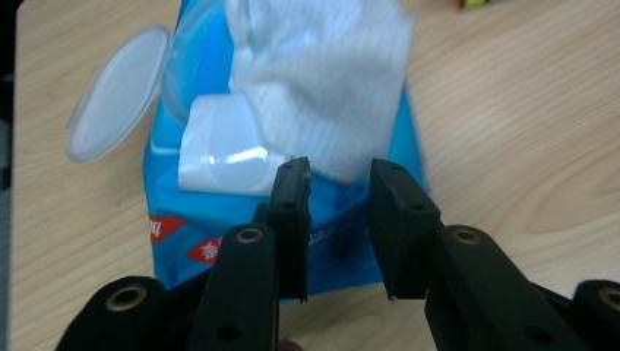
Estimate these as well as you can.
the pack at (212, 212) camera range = 0.119m
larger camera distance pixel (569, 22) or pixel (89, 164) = pixel (89, 164)
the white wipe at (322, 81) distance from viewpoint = 0.131m
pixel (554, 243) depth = 0.144m
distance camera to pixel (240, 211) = 0.119m
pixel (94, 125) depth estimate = 0.160m
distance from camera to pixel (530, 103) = 0.176m
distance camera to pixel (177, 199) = 0.121m
